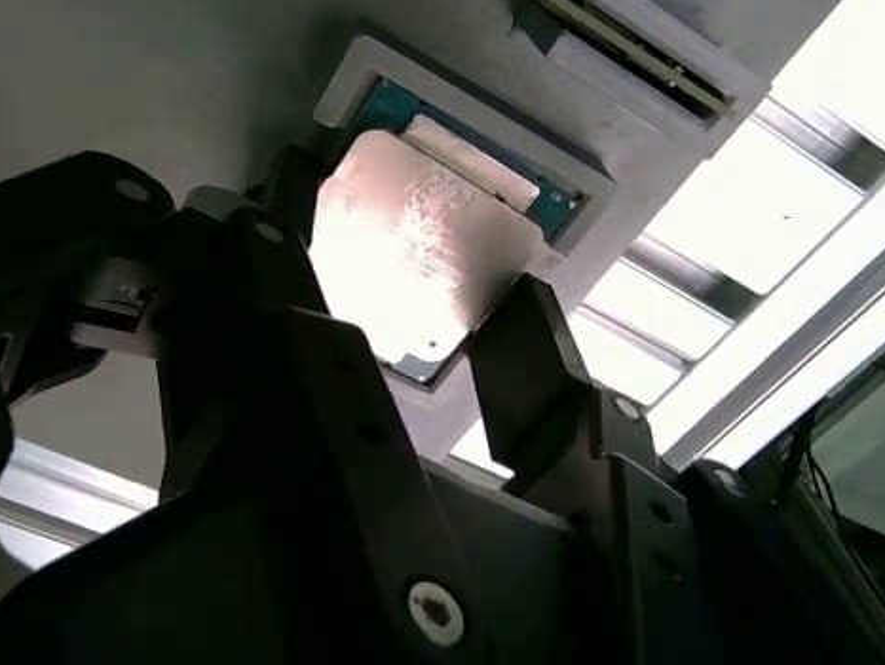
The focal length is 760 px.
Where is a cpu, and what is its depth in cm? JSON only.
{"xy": [418, 242], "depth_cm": 14.5}
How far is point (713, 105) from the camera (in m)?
0.119
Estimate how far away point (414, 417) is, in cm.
18.8
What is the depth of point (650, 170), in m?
0.152
